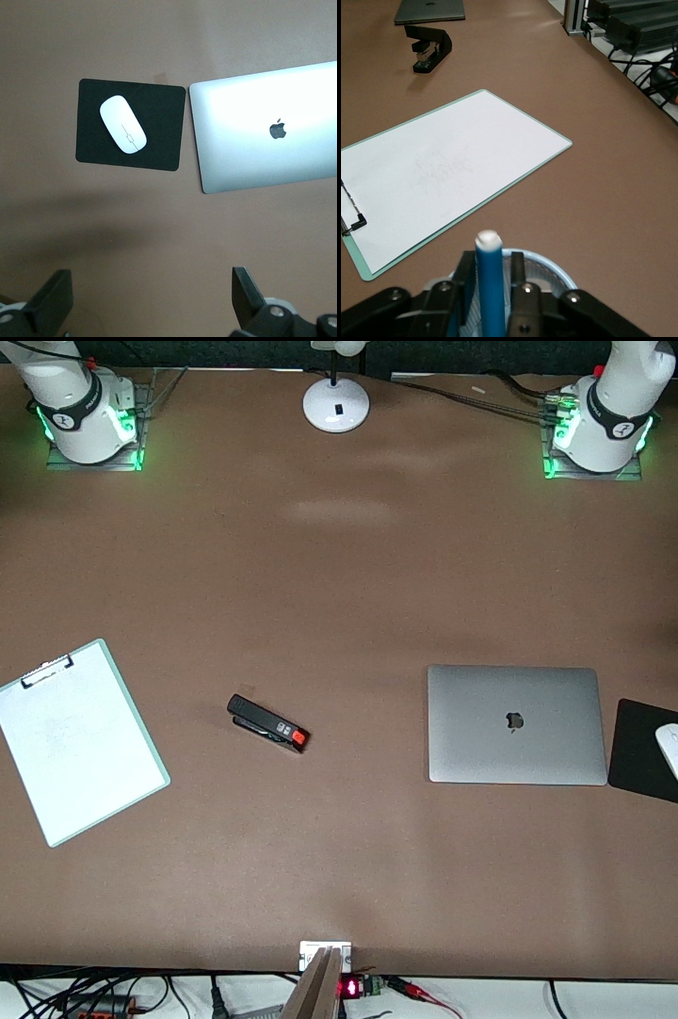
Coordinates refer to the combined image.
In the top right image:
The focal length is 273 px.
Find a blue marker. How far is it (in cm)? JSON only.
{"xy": [492, 287], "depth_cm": 13.4}
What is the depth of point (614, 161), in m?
0.372
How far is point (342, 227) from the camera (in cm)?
29.7
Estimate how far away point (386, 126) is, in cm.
43.9
